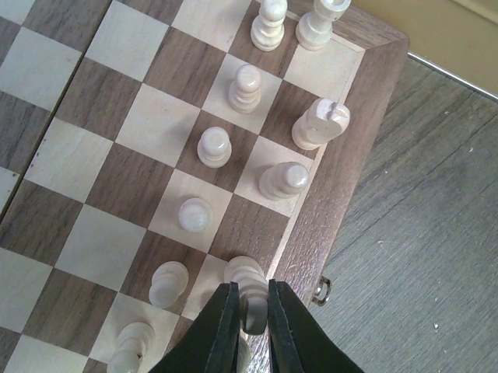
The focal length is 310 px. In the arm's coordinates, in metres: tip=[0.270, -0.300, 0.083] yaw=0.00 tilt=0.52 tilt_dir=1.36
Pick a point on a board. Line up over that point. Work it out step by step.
Board: pixel (89, 227)
Where the gripper would land: (252, 297)
Gap right in the picture ≈ -0.069 m
Gap up in the picture ≈ 0.022 m
Picture right, in the arm's axes = (cos(yaw), sin(yaw)) = (cos(0.00), sin(0.00)) = (1.000, 0.000)
Picture up, in the arm's axes = (-sin(yaw), cos(yaw)) = (0.000, 1.000)
Move = gap right × picture right + gap up × picture up = -0.069 × (1.000, 0.000) + 0.022 × (0.000, 1.000) = (-0.069, 0.022) m
New position = tip + move = (0.270, -0.300) + (-0.069, 0.022) = (0.201, -0.278) m
Distance to move = √((-0.069)² + 0.022²) = 0.072 m
Already lined up (within 0.02 m)? 0.072 ≥ 0.02, so no
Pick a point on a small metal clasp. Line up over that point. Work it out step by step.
Small metal clasp: pixel (320, 301)
Where the gripper would land: (252, 297)
Gap right in the picture ≈ 0.040 m
Gap up in the picture ≈ -0.018 m
Picture right, in the arm's axes = (cos(yaw), sin(yaw)) = (cos(0.00), sin(0.00)) = (1.000, 0.000)
Picture up, in the arm's axes = (-sin(yaw), cos(yaw)) = (0.000, 1.000)
Move = gap right × picture right + gap up × picture up = 0.040 × (1.000, 0.000) + (-0.018) × (0.000, 1.000) = (0.040, -0.018) m
New position = tip + move = (0.270, -0.300) + (0.040, -0.018) = (0.310, -0.318) m
Distance to move = √(0.040² + (-0.018)²) = 0.044 m
Already lined up (within 0.02 m)? 0.044 ≥ 0.02, so no
